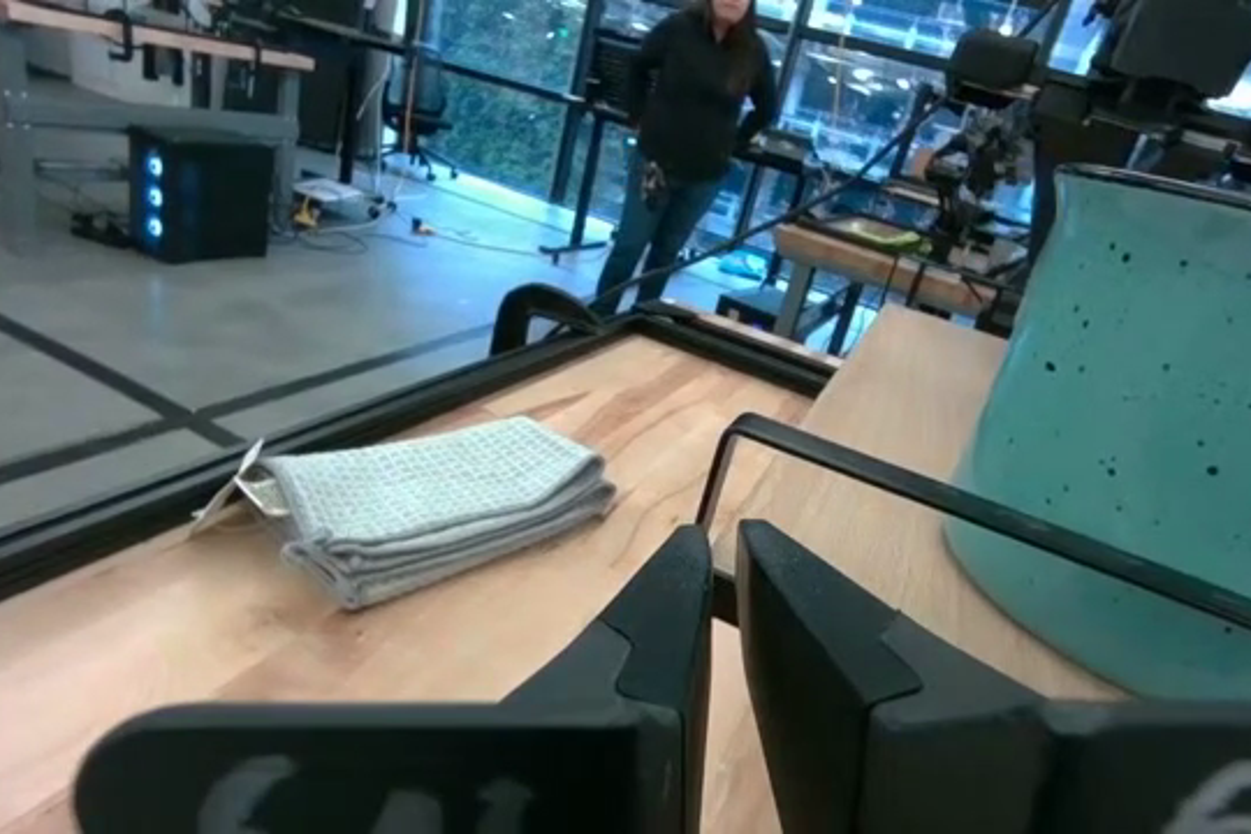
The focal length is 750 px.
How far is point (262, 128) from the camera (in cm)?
334.1
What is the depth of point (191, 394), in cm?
218.1
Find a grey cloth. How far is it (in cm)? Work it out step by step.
Pixel: (406, 510)
Edge pixels: (286, 537), (611, 484)
Span in pixels = sqrt((611 - 286)^2 + (537 - 484)^2) = 329 px
Physical span ≈ 17.9 cm
Distance = focal length * physical span / span in pixels = 750 * 17.9 / 329 = 40.8 cm
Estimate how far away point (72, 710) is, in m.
0.26
